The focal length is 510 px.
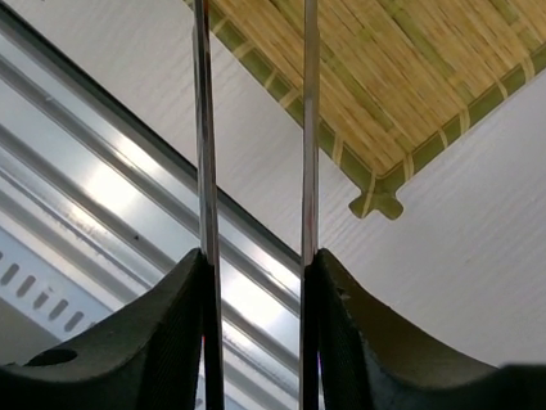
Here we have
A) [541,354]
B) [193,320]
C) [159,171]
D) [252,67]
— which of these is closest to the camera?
[193,320]

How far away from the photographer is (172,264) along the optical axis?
0.903ft

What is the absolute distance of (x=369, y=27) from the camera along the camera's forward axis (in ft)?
0.709

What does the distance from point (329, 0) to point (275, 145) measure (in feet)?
0.233

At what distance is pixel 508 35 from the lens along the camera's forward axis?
213 millimetres

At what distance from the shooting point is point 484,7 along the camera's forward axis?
21.0cm

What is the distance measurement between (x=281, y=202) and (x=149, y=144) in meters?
0.073

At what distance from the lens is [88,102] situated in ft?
0.806

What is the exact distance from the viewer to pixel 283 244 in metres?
0.267

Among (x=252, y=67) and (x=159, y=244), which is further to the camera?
(x=159, y=244)

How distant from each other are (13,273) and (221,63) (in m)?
0.168

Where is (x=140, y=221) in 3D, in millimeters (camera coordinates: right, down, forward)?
(-70, 9, 267)

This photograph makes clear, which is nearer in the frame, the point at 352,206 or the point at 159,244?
the point at 352,206

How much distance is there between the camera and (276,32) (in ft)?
0.719

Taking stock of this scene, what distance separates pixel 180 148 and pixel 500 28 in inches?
6.15

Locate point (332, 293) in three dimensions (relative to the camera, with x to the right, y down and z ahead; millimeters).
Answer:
(13, 20, 114)

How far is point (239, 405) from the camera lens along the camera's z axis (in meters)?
0.306

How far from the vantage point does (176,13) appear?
8.85 inches

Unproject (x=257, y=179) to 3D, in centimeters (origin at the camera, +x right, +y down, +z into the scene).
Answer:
(-0.8, -1.3, 25.3)

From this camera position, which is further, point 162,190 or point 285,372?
point 285,372

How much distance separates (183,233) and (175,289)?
0.162 meters

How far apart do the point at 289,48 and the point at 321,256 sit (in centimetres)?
11.7

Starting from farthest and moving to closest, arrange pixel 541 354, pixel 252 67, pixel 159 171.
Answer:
pixel 541 354 → pixel 159 171 → pixel 252 67
